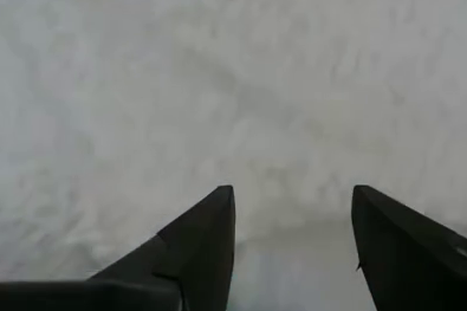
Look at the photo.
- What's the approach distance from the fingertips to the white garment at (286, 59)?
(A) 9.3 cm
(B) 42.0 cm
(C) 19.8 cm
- C
